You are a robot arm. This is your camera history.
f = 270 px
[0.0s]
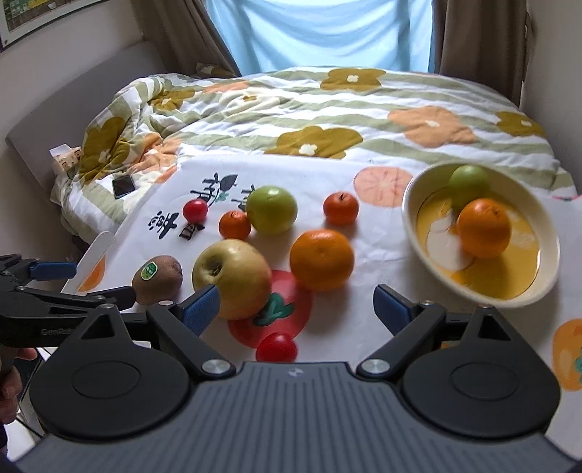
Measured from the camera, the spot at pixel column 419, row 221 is 274 mm away.
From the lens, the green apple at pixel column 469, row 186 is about 246 mm away.
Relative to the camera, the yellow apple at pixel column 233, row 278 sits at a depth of 208 mm.
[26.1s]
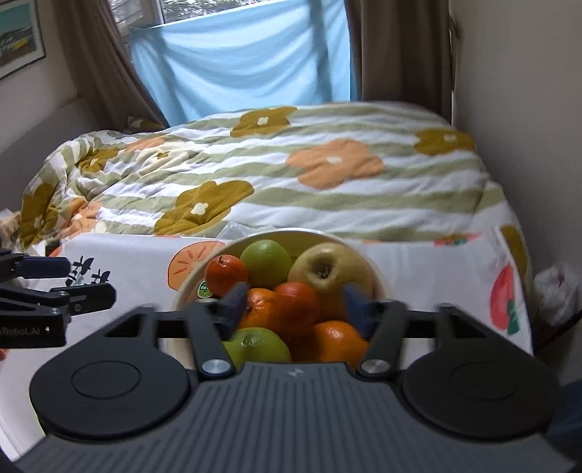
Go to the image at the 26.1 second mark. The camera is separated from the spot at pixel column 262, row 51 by 1259 mm.
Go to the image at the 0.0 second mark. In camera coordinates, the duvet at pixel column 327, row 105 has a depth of 908 mm.
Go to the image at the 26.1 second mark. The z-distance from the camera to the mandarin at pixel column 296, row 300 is 171 mm.
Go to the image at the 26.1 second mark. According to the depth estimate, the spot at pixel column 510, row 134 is 669 mm from the camera.
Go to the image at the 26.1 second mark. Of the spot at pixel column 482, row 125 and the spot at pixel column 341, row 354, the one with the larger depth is the spot at pixel column 482, row 125.
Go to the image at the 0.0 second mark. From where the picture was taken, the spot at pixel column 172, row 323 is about 75 mm away.
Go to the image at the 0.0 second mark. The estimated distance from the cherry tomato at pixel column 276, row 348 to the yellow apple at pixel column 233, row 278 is 65 mm.
